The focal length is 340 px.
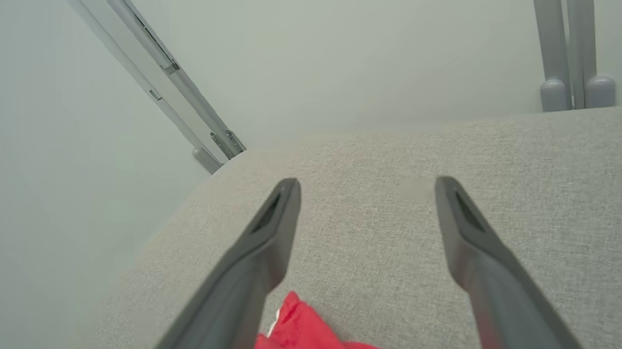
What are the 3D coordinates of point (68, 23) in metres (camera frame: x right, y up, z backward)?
(-0.639, 0.400, -0.944)

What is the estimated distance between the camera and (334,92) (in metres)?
0.828

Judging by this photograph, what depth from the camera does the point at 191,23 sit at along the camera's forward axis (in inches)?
37.09

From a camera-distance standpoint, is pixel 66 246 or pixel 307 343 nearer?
pixel 307 343

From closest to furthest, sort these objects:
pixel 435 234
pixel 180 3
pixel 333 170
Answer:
1. pixel 435 234
2. pixel 333 170
3. pixel 180 3

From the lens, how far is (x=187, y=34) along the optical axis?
986 mm

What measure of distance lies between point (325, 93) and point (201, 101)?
0.516m

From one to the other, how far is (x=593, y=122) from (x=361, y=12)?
488 millimetres

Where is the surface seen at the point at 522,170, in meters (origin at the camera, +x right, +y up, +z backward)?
(0.170, 0.003, -0.254)

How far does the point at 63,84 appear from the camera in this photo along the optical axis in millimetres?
949

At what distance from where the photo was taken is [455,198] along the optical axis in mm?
89

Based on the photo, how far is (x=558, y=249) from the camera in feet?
0.634

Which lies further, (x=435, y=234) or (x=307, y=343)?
(x=435, y=234)

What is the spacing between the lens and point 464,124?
14.34 inches

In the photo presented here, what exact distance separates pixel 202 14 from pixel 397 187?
802mm

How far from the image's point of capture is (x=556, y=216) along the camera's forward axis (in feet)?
0.686

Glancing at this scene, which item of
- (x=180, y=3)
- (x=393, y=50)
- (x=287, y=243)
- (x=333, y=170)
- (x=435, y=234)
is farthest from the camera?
(x=180, y=3)

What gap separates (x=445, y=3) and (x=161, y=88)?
2.967 ft

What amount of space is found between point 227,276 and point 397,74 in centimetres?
68.6

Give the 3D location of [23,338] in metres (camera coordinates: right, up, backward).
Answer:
(-0.687, -0.395, -0.886)

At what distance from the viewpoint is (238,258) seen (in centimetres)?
8.2

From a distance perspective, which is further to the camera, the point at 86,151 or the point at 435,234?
the point at 86,151

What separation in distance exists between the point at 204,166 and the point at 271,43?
532 mm
